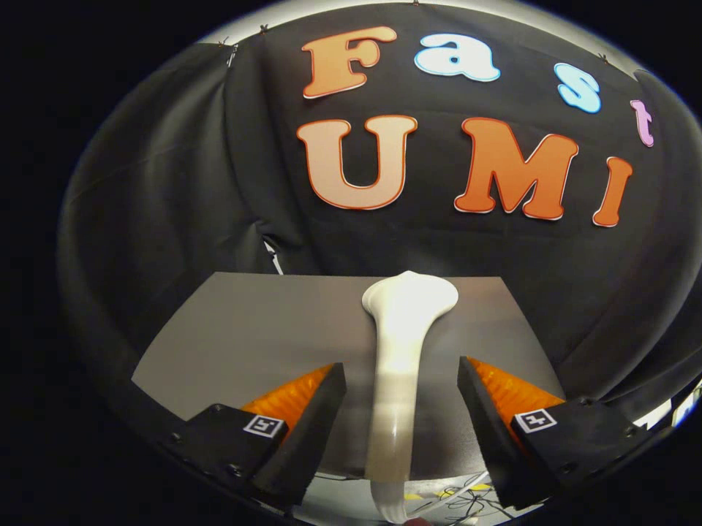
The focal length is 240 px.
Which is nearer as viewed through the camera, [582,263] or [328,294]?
[328,294]

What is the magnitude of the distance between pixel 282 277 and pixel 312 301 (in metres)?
0.096

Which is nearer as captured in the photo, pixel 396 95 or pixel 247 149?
pixel 396 95

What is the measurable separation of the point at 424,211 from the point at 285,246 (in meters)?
0.586

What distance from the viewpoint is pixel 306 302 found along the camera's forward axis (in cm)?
31.4

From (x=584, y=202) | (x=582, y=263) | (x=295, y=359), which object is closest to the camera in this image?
(x=295, y=359)

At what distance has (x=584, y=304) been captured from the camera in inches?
25.13

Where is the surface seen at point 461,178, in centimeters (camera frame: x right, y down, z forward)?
(30.4, -28.7, 60.0)

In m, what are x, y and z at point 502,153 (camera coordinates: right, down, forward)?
(0.404, -0.373, 0.512)

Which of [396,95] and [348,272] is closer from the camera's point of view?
[396,95]

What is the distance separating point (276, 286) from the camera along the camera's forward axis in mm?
358

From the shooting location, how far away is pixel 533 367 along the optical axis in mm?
176

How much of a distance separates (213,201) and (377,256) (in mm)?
659

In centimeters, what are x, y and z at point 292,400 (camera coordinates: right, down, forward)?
(-3.4, 7.9, 10.1)

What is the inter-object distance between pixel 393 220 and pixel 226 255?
62.3 centimetres

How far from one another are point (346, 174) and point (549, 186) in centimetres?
63.9

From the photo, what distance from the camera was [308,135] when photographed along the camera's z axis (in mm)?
659

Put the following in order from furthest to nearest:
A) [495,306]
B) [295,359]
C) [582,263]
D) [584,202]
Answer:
1. [582,263]
2. [584,202]
3. [495,306]
4. [295,359]

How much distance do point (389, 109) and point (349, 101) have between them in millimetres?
130

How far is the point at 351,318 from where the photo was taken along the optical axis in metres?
0.278

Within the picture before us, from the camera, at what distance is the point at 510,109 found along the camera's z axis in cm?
42.6

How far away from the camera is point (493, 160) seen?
0.534 m

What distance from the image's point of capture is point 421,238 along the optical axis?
2.464 ft
